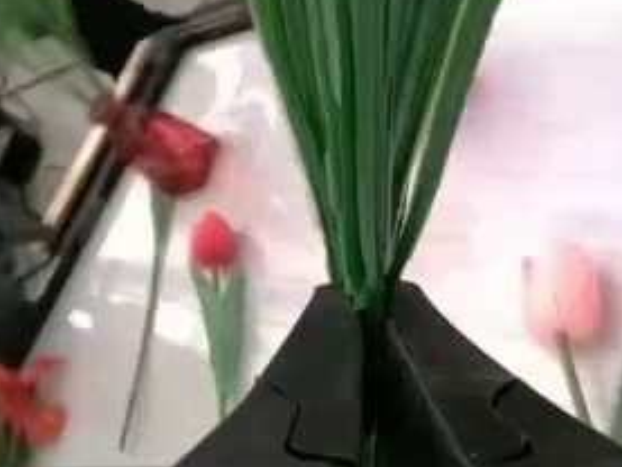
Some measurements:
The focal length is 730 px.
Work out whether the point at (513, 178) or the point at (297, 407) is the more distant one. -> The point at (513, 178) is the farther one.
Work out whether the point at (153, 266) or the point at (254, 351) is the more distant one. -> The point at (153, 266) is the farther one.
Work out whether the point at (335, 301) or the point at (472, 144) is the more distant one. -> The point at (472, 144) is the farther one.
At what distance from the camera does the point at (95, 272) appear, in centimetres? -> That's 74.8 cm.
